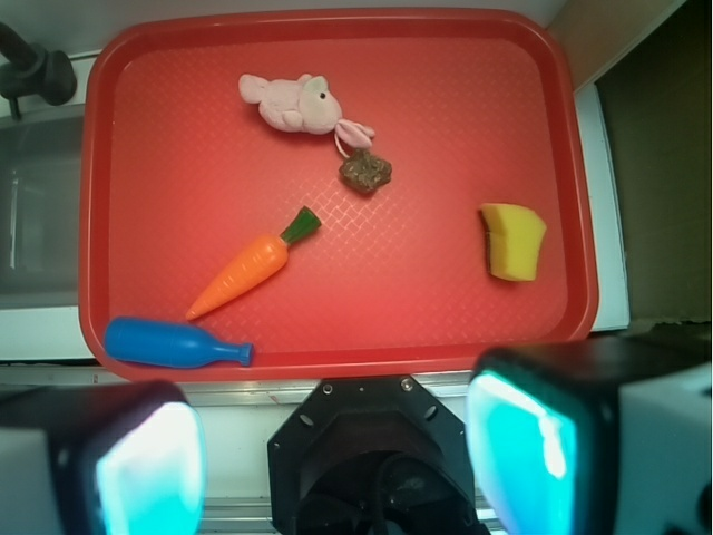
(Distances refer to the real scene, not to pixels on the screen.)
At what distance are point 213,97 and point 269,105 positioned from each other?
0.061 meters

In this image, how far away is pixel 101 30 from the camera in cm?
29.9

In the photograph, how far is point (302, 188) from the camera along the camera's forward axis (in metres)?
0.307

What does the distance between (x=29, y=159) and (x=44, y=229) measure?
0.069 m

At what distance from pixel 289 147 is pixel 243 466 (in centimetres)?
26.8

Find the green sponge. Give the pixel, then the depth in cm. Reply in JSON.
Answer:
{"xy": [513, 240], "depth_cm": 28.7}

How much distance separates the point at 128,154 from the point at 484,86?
31.7 centimetres

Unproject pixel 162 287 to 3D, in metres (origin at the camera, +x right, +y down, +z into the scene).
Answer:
(-0.144, 0.012, 0.297)

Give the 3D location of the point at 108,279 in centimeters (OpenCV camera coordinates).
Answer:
(-19.0, 0.5, 29.6)

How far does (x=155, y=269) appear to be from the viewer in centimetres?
29.8

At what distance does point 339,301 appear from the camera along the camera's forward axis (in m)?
0.298

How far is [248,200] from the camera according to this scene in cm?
30.5

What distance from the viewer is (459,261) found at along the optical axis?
0.303m

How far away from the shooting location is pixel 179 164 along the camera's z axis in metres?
0.307

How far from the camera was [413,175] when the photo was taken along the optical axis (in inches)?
12.20
